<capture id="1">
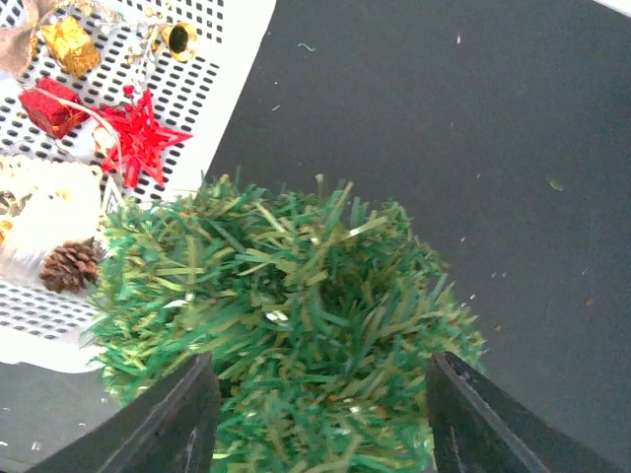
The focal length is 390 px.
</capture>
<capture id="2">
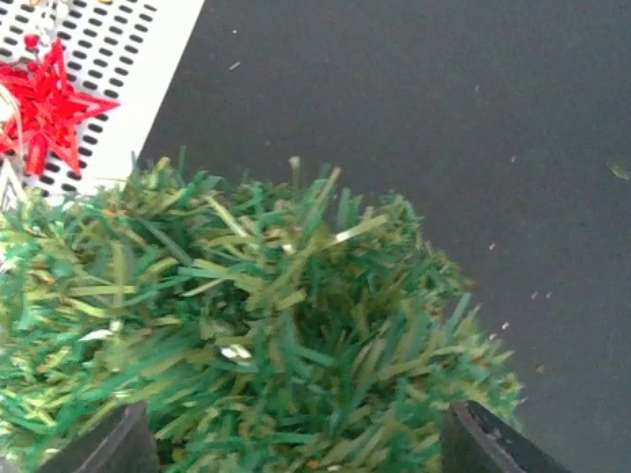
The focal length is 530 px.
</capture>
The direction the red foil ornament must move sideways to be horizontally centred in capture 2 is right.
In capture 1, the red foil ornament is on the left.
